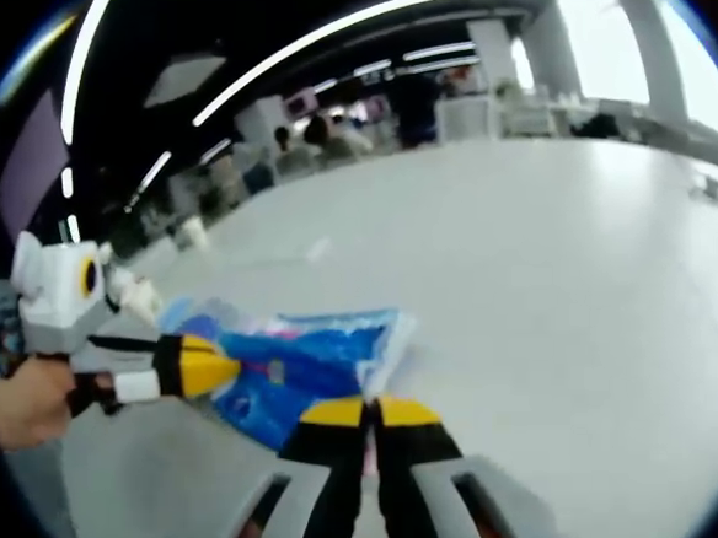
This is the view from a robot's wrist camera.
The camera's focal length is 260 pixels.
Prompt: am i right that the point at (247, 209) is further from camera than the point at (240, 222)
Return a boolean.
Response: True

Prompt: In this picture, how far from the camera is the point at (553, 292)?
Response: 16.1 centimeters

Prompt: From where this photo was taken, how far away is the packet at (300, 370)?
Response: 14.6 centimeters

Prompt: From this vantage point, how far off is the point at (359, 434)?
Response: 7.9 centimeters

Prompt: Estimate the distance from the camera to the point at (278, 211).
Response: 65.4 centimeters

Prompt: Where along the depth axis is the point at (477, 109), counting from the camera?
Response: 143.8 centimeters

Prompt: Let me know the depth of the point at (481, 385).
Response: 13.1 centimeters

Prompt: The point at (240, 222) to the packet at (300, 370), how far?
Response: 72.4 centimeters

